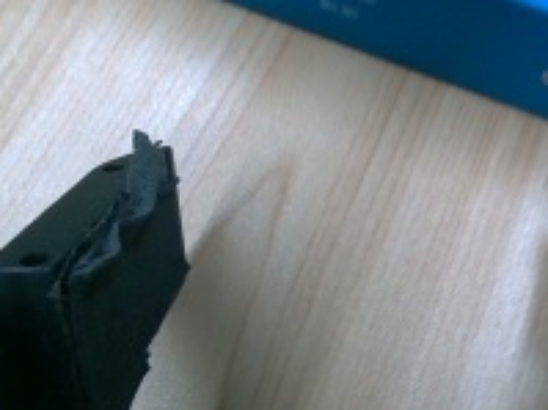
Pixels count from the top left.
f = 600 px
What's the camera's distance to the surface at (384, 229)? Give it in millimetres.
104 millimetres
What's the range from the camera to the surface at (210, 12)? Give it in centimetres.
12 centimetres
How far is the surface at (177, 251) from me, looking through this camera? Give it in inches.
4 inches
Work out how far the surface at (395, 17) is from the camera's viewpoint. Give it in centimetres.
10 centimetres
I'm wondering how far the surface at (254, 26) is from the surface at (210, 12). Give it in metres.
0.01 metres
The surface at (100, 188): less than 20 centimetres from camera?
yes
